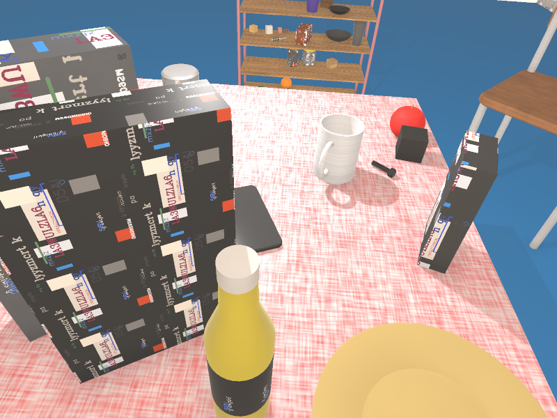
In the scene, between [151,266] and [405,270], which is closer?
[151,266]

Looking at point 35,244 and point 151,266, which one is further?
point 151,266

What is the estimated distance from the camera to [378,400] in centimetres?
42.1

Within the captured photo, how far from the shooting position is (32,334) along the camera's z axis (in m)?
0.450

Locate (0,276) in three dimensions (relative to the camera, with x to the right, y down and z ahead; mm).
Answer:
(-275, 67, 384)

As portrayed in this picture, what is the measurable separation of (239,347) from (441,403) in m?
0.265

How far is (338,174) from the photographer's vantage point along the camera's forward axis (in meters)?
0.695

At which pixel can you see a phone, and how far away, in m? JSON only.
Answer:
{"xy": [254, 221], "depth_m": 0.614}

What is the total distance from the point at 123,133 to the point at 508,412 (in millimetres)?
467

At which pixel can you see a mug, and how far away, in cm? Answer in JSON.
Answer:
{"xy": [338, 148], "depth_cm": 65.8}

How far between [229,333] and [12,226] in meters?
0.172

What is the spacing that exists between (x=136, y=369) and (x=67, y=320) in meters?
0.119

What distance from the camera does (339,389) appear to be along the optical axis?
1.381 feet

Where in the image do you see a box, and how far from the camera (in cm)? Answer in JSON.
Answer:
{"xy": [118, 218], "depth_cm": 31.0}

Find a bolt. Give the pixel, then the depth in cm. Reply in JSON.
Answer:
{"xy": [384, 168], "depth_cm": 73.5}

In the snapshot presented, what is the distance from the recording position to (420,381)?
44.0 cm

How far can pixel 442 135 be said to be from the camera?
2059 millimetres

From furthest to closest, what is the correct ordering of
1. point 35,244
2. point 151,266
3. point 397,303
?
point 397,303, point 151,266, point 35,244

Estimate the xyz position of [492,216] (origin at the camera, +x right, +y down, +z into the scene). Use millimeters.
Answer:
(879, 30, 1593)

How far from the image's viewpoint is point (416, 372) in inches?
17.62

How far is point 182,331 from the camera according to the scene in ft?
1.471
